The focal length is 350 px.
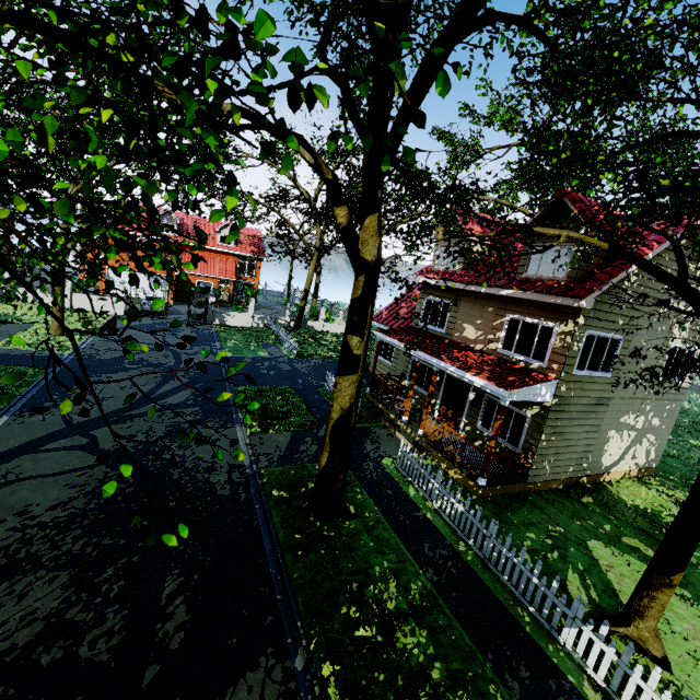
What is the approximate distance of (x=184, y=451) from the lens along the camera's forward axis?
1059 cm

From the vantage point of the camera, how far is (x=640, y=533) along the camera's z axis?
1015 cm

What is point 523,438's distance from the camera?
11492 millimetres

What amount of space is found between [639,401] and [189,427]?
16.1 metres

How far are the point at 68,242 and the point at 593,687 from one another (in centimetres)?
1196

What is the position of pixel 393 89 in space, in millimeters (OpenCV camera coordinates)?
(974, -5881, 7891)

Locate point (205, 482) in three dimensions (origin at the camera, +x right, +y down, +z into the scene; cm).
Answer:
(-386, 354, 933)

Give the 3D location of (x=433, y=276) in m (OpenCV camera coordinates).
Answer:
(3.78, -3.34, 15.81)

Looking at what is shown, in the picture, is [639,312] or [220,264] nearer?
[639,312]

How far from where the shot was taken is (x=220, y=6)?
97.5 inches

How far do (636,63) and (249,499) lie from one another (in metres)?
12.5

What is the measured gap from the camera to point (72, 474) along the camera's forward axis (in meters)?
8.73

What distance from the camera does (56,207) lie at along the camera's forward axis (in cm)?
310

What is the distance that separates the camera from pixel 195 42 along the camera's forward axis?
540 cm

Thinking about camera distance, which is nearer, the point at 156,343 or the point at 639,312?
the point at 156,343

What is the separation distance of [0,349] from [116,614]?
622 inches

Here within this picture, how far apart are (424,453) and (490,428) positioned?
261cm

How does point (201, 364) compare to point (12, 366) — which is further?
point (12, 366)

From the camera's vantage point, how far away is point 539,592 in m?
6.88

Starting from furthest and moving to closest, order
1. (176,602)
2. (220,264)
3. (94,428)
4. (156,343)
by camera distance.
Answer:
(220,264)
(94,428)
(176,602)
(156,343)

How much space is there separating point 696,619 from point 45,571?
13.0 m

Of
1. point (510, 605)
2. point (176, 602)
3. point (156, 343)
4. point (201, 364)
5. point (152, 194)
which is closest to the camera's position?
point (152, 194)

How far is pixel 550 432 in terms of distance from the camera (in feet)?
36.3
